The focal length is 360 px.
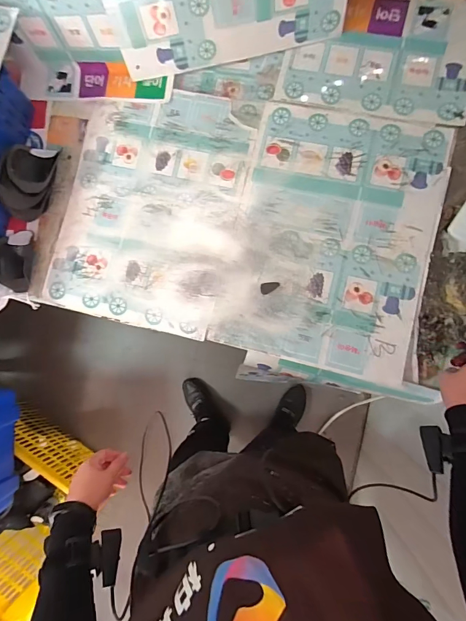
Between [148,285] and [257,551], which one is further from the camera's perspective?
[148,285]

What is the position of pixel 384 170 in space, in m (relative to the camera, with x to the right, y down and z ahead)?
(0.306, -0.285, 0.752)

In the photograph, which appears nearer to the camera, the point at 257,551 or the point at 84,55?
the point at 257,551

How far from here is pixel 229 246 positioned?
2.536 ft

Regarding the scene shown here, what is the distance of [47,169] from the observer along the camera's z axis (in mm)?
783

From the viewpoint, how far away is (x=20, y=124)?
2.687 ft

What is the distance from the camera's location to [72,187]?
2.711 ft

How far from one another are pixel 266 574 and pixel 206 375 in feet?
4.332

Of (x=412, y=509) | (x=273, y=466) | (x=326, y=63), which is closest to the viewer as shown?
(x=273, y=466)

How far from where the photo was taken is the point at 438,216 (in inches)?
28.96

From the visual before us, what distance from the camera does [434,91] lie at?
75.2 cm

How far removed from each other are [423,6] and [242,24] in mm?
386

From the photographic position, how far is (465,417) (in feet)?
1.832

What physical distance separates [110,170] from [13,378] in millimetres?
1284

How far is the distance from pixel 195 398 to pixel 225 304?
0.809 m

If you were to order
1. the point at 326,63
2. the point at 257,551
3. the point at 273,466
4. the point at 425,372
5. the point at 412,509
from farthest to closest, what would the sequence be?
1. the point at 412,509
2. the point at 326,63
3. the point at 425,372
4. the point at 273,466
5. the point at 257,551

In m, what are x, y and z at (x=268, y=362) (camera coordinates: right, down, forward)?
(0.073, 0.109, 0.760)

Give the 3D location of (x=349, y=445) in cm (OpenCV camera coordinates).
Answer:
(45.9, 53.8, 145.2)

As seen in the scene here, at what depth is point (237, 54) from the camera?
2.619 ft

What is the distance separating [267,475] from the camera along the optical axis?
50.8 cm

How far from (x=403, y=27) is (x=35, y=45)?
0.804 metres

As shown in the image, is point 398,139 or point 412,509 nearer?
point 398,139

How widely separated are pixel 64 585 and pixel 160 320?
0.465 m
